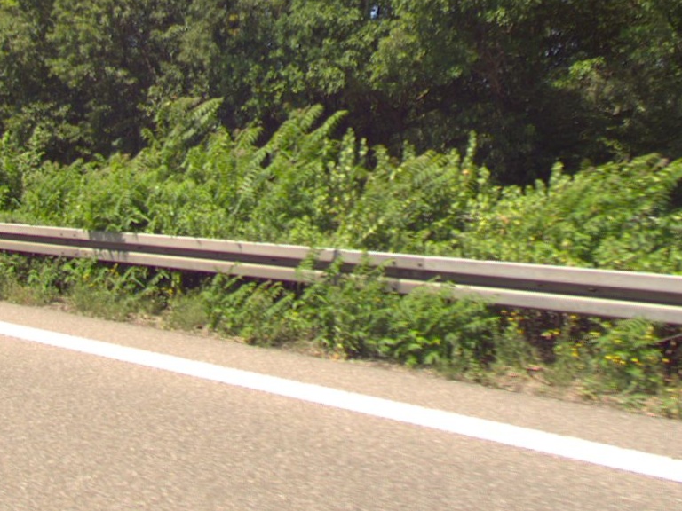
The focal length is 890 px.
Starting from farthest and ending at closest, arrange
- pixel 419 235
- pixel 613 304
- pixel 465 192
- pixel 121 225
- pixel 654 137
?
1. pixel 654 137
2. pixel 121 225
3. pixel 465 192
4. pixel 419 235
5. pixel 613 304

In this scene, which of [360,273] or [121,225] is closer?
[360,273]

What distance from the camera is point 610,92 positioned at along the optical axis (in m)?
28.6

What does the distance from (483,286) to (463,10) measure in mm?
23355

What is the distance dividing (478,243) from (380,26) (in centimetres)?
2692

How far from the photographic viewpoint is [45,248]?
30.4 ft

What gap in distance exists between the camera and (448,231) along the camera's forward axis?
25.5 ft

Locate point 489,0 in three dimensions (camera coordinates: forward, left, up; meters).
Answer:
(28.56, -4.67, 7.91)

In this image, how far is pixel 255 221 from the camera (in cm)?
859

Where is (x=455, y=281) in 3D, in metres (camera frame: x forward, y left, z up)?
(6.84, -0.82, -0.17)

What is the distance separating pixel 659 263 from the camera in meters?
6.05

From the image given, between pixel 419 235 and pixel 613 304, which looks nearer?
pixel 613 304

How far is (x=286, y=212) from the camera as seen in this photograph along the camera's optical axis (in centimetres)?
823

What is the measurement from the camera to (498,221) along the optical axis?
779 cm

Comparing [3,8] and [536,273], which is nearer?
[536,273]

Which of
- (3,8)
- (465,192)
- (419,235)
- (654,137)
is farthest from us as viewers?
(3,8)

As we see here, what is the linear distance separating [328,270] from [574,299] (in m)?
1.92

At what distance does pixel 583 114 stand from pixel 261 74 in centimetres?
1170

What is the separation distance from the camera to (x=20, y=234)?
9.41 metres

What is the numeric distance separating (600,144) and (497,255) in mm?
25347

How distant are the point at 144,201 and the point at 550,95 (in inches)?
994

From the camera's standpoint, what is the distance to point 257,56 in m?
34.1

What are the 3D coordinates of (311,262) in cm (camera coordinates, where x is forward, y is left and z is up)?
(742, 26, -5)
